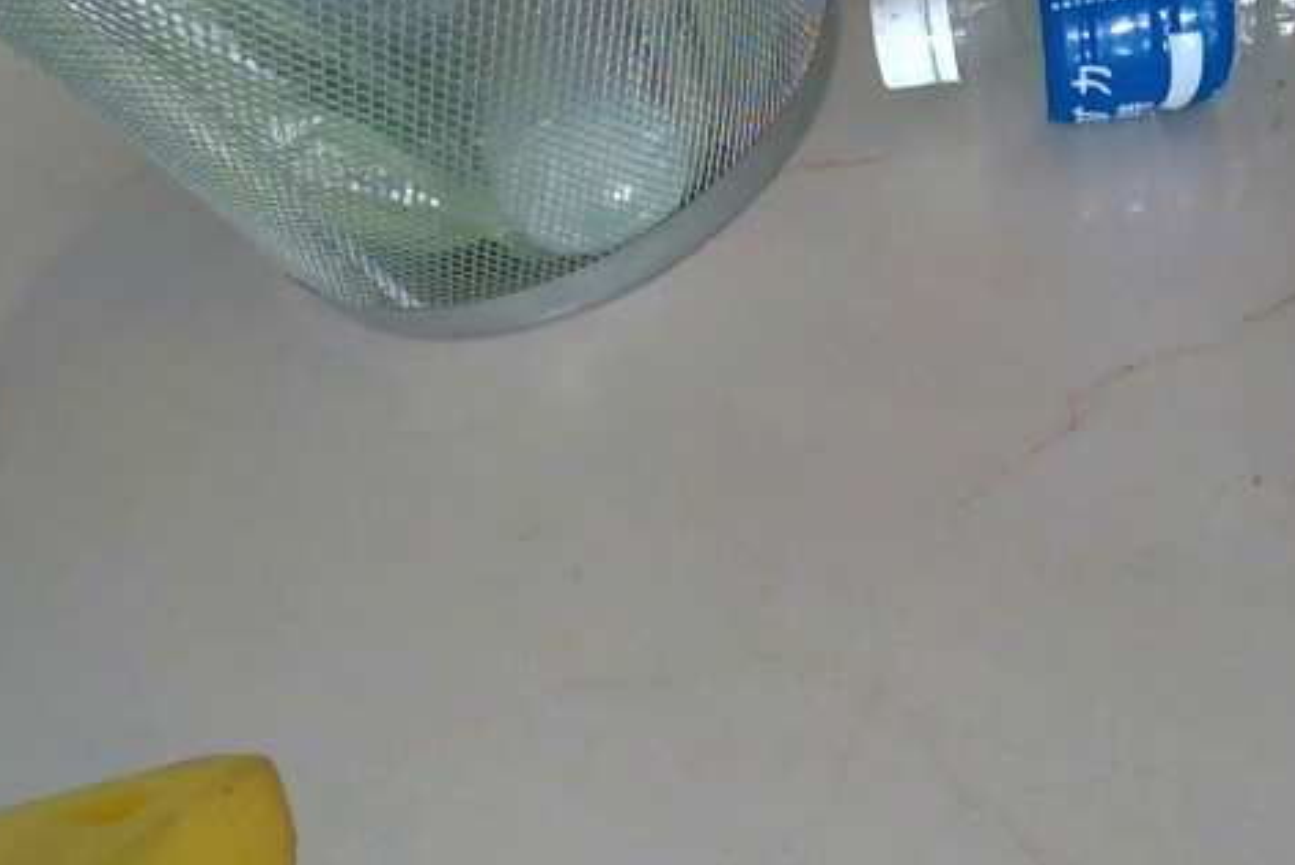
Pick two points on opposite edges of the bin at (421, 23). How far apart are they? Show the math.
Real span: about 20.9 cm
Edges: (20, 54), (832, 54)
Span in pixels = 832 - 20 = 812 px
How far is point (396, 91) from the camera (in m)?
0.26
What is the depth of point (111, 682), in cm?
30.0
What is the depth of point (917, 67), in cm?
28.9
